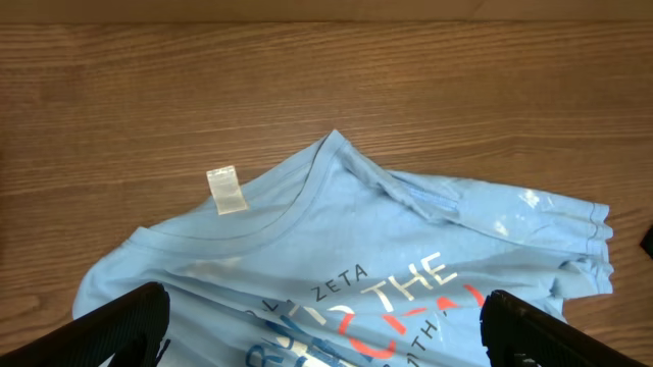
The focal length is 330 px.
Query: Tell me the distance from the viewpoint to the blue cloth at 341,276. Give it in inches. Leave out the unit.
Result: 12.6
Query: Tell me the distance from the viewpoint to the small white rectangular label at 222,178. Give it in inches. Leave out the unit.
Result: 12.6
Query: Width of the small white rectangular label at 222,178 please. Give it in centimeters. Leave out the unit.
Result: 2.7
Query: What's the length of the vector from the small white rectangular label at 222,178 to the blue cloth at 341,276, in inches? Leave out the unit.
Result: 5.8
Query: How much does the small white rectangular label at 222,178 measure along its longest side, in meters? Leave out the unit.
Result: 0.044
